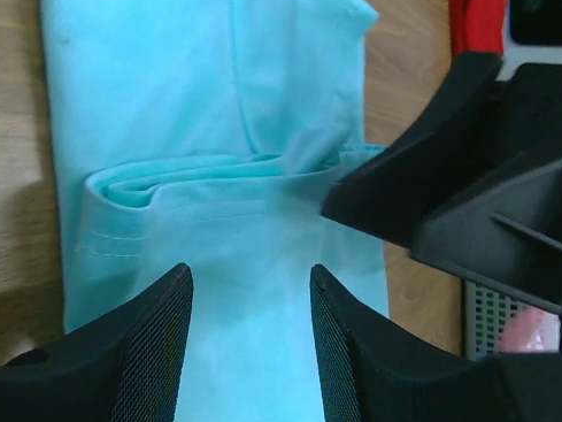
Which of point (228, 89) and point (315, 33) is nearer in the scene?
point (228, 89)

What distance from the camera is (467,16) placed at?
52.1cm

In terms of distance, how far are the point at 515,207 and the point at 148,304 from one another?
12.7 cm

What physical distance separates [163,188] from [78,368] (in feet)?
0.333

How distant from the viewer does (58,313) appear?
0.143 meters

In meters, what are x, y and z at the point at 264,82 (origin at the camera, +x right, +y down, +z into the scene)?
(-0.008, -0.063, 0.222)

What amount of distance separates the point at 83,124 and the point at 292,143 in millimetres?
118

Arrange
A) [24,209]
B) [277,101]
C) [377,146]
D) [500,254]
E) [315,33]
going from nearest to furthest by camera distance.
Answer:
1. [24,209]
2. [500,254]
3. [277,101]
4. [315,33]
5. [377,146]

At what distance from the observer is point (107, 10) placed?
0.489 ft

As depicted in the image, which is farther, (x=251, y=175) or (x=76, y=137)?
(x=251, y=175)

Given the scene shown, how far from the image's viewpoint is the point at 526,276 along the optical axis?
6.90 inches

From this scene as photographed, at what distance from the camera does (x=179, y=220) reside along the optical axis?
170 mm

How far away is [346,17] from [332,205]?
0.167 metres

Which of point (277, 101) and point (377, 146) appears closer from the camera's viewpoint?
point (277, 101)

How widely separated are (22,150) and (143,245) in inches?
1.92

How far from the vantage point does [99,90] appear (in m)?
0.147

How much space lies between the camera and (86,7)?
5.61 inches

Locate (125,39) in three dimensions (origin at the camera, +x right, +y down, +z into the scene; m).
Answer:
(-0.054, -0.060, 0.156)

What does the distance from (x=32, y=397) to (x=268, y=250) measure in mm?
165

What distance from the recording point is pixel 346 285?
288 mm

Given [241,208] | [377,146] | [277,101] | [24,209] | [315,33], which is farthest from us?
[377,146]

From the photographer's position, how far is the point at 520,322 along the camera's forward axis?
531 millimetres

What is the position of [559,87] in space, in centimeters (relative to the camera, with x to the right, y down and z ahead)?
(11.9, -5.3, 19.6)
